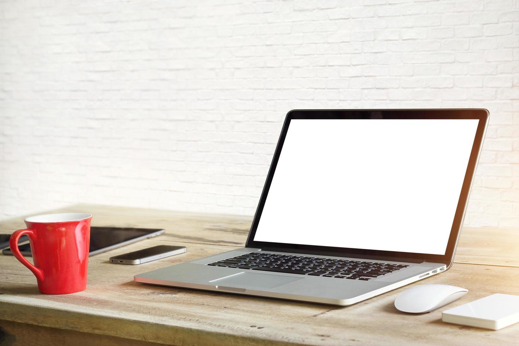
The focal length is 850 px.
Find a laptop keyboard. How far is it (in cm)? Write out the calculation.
Pixel: (310, 266)
Edges: (209, 263), (408, 266)
Span in the image = sqrt((408 - 209)**2 + (266 - 263)**2) = 199 px
Physical span ~ 25.9 cm
Distance from the camera = focal length * physical span / span in the image = 850 * 25.9 / 199 = 110.6 cm
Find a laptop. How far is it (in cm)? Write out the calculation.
Pixel: (349, 207)
Edges: (136, 280), (484, 132)
Span in the image = sqrt((484 - 136)**2 + (280 - 132)**2) = 378 px
Physical span ~ 53.1 cm
Distance from the camera = focal length * physical span / span in the image = 850 * 53.1 / 378 = 119.4 cm
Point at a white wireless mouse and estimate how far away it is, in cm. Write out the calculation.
Pixel: (428, 298)
Edges: (394, 304), (468, 290)
Span in the image = sqrt((468 - 394)**2 + (304 - 290)**2) = 75 px
Physical span ~ 8.4 cm
Distance from the camera = focal length * physical span / span in the image = 850 * 8.4 / 75 = 95.2 cm
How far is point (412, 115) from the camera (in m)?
1.231
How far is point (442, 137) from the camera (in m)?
1.197
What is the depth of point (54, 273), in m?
1.041
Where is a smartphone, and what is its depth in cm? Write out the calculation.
Pixel: (147, 255)
Edges: (110, 261), (185, 248)
Span in the image = sqrt((185 - 110)**2 + (261 - 248)**2) = 76 px
Physical span ~ 11.2 cm
Distance from the camera = focal length * physical span / span in the image = 850 * 11.2 / 76 = 125.3 cm
